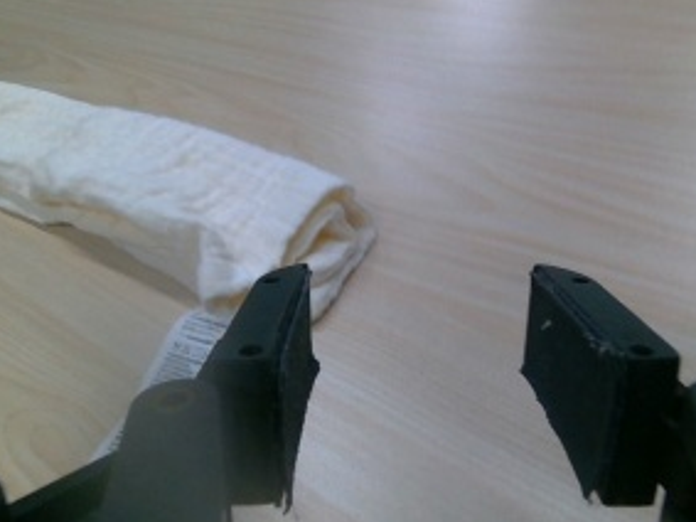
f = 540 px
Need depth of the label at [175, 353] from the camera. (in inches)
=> 7.8 in
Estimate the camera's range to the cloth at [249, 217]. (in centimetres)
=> 20.2 cm
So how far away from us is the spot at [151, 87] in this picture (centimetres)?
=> 35.3 cm
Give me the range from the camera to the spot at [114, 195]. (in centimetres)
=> 22.3 cm
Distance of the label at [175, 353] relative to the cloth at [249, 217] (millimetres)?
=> 57 mm
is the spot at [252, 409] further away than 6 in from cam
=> no
